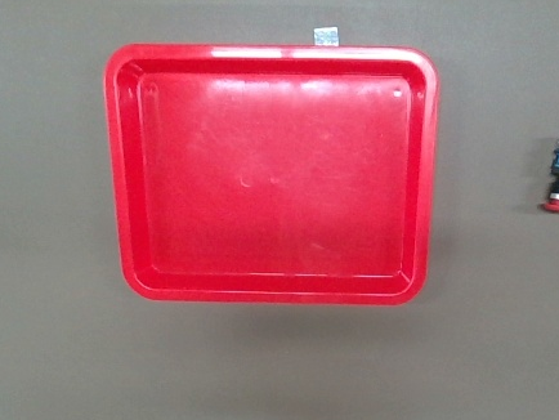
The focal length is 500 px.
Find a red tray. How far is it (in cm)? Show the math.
Pixel: (274, 166)
Endpoints: (113, 171), (431, 176)
Span in pixels = √((431 - 113)² + (176 - 171)²) = 318 px
True span ≈ 32.7 cm
Depth = focal length · true span / span in pixels = 500 · 32.7 / 318 = 51.4 cm
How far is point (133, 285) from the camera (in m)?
0.546
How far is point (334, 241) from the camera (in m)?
0.557
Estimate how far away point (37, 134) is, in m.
0.531
